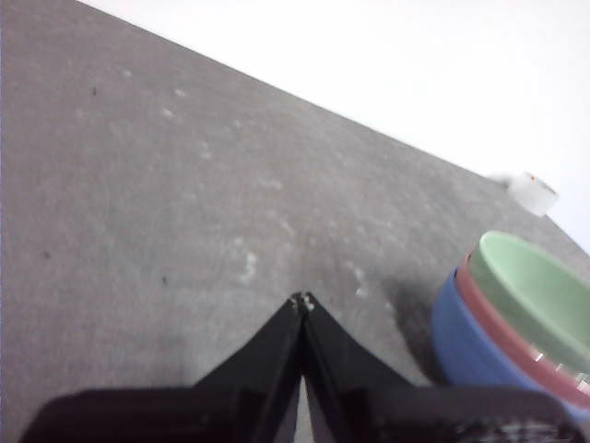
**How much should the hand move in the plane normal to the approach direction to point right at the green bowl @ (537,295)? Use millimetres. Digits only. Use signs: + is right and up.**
(227, -137)

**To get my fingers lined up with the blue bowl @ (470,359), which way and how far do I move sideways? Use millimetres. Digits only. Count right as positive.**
125

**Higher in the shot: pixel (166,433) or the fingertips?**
the fingertips

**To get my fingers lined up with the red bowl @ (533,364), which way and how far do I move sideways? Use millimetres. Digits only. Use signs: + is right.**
158

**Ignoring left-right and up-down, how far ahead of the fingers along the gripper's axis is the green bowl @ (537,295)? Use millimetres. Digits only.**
240

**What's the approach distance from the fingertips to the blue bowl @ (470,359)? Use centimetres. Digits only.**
14.3

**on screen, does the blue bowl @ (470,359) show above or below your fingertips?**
below

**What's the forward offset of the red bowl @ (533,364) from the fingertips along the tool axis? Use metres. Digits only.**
0.121

